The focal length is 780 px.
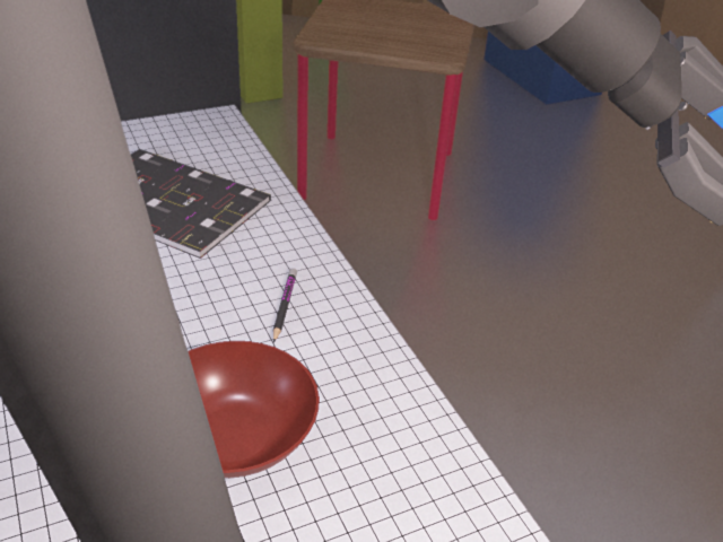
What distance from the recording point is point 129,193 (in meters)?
0.232

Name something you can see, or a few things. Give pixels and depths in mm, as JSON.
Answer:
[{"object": "pencil", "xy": [284, 303], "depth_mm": 876}, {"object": "bowl", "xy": [254, 403], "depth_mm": 761}, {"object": "book", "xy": [192, 203], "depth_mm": 1022}]

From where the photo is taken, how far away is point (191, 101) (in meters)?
1.243

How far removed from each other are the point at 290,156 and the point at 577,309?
1017mm

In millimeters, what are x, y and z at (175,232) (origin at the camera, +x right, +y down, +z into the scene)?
(-231, -49, 970)

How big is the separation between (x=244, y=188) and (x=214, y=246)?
127 millimetres

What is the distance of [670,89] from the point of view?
394mm

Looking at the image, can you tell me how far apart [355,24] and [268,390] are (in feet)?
5.022

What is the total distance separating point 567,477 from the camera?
150.4 cm

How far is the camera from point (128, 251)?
23.4 cm

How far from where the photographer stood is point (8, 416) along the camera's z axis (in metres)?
0.739

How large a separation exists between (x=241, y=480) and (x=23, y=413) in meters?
0.459

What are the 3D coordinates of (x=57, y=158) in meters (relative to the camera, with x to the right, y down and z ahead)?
(-0.079, -0.029, 0.201)

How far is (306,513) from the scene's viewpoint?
2.203ft

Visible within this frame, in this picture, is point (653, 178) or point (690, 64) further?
point (653, 178)

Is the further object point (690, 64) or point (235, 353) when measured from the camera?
point (235, 353)

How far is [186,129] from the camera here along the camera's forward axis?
120.5 cm

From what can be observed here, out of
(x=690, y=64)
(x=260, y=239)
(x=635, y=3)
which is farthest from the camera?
(x=260, y=239)
